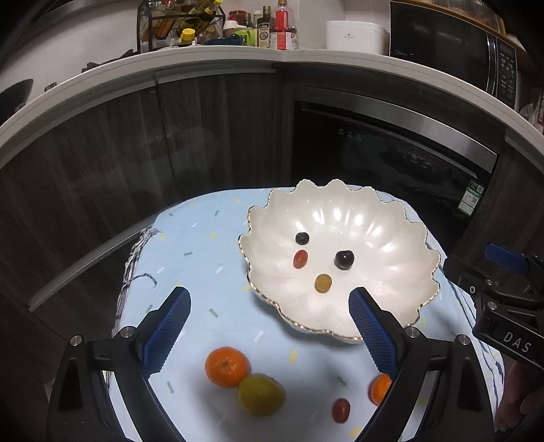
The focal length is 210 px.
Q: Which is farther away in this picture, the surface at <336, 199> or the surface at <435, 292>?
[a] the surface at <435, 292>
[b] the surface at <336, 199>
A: b
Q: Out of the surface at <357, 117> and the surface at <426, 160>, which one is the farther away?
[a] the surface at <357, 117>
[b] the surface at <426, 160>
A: a
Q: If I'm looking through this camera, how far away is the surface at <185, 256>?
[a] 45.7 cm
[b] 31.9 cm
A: b
